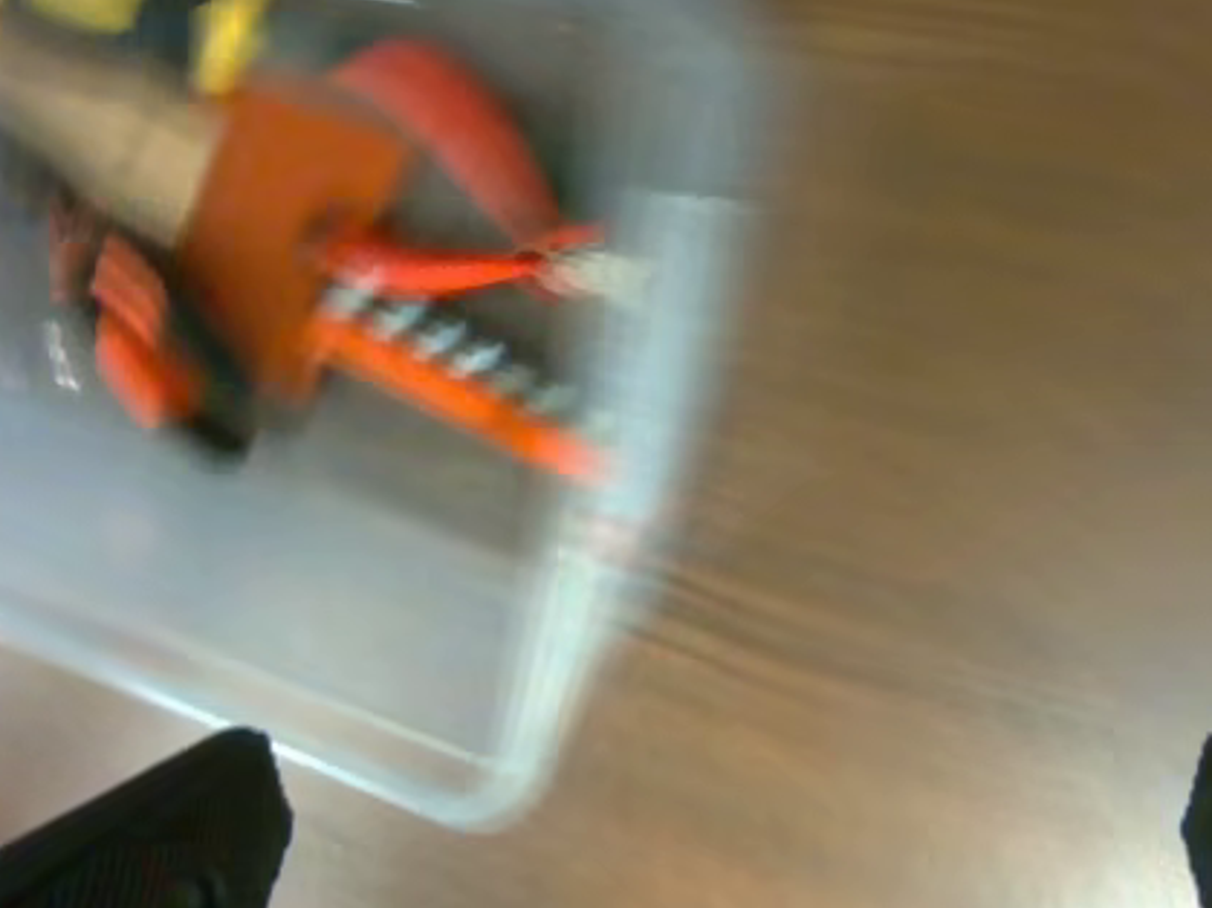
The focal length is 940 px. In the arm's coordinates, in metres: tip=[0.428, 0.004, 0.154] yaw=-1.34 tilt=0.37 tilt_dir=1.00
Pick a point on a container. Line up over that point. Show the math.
Container: at (368, 597)
Spot straight below the gripper: (896, 468)
Offset right in the picture ≈ -0.170 m
Offset up in the picture ≈ -0.053 m
Picture right, in the arm's axes = (cos(yaw), sin(yaw)) = (cos(-1.34), sin(-1.34)) = (0.229, -0.973)
Picture up, in the arm's axes = (-sin(yaw), cos(yaw)) = (0.973, 0.229)
Move = offset right × picture right + offset up × picture up = -0.170 × (0.229, -0.973) + (-0.053) × (0.973, 0.229) = (-0.090, 0.153) m
Goal = tip + move = (0.428, 0.004) + (-0.090, 0.153) = (0.338, 0.157) m
Length of the move = √((-0.090)² + 0.153²) = 0.178 m
Lined up already (within 0.02 m)? 0.178 ≥ 0.02, so no
